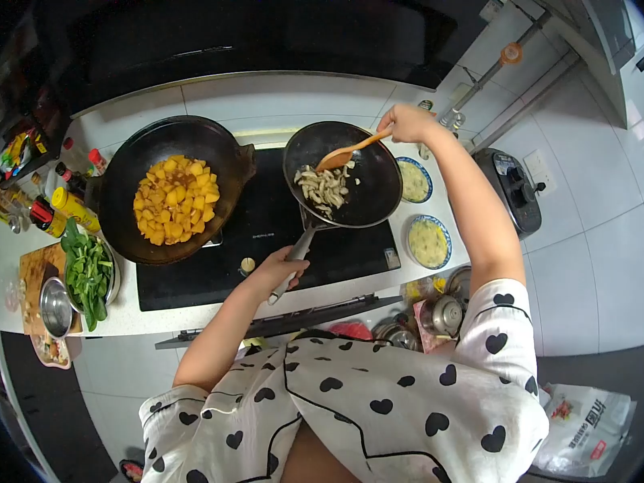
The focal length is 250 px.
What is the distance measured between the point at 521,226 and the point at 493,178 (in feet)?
0.568

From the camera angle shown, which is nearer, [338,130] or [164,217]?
[164,217]

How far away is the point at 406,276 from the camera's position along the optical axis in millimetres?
732

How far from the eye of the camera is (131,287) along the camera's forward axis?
0.514m

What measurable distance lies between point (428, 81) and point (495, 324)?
1.824 feet

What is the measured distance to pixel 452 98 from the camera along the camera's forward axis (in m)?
0.644

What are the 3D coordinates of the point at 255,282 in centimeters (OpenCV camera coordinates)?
(-11.0, 6.7, 39.3)

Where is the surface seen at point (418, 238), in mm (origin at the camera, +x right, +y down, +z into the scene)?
(297, -8, 725)

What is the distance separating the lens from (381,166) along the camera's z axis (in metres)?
0.663

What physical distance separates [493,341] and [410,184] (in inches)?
26.20

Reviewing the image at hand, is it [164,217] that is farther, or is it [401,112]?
[164,217]

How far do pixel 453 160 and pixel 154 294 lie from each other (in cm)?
69.1

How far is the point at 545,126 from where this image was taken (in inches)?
21.01

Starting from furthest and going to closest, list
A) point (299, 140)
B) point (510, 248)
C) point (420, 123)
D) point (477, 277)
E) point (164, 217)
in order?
1. point (299, 140)
2. point (164, 217)
3. point (420, 123)
4. point (477, 277)
5. point (510, 248)

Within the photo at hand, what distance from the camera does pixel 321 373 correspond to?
10.54 inches

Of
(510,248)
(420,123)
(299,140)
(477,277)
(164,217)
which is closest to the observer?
(510,248)

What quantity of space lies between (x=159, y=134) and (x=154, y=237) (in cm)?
26.6

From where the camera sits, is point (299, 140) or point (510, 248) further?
point (299, 140)

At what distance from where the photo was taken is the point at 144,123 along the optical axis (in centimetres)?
45.0

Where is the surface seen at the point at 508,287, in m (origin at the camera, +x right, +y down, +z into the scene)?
(0.202, 0.051, 0.209)

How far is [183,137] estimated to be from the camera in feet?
1.689

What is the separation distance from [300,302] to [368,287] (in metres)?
0.202

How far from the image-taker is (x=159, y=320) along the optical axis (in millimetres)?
511
